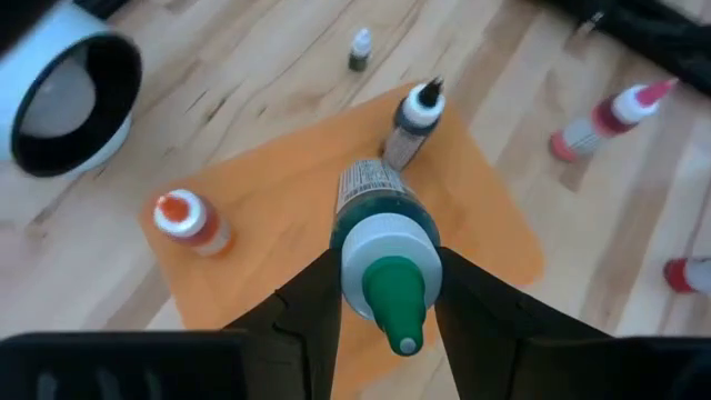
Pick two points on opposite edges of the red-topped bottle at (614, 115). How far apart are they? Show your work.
Physical span ≈ 3.3 cm
Endpoints: (605, 100), (624, 132)
Span in pixels = sqrt((624 - 605)^2 + (132 - 100)^2) = 37 px
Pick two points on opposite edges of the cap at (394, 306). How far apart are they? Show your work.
Physical span ≈ 1.2 cm
Endpoints: (374, 316), (423, 294)
Span in pixels = sqrt((423 - 374)^2 + (316 - 294)^2) = 54 px
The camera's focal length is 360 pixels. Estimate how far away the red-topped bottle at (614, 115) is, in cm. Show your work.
Depth = focal length * physical span / span in pixels = 360 * 3.3 / 37 = 32.1 cm
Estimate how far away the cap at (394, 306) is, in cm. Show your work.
Depth = focal length * physical span / span in pixels = 360 * 1.2 / 54 = 8.0 cm
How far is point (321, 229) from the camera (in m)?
0.329
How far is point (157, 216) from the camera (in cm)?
21.5
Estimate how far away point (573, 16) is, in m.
0.443
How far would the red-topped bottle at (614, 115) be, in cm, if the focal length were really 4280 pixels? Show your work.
Depth = focal length * physical span / span in pixels = 4280 * 3.3 / 37 = 381.7 cm
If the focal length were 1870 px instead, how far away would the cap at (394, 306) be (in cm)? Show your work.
Depth = focal length * physical span / span in pixels = 1870 * 1.2 / 54 = 41.6 cm
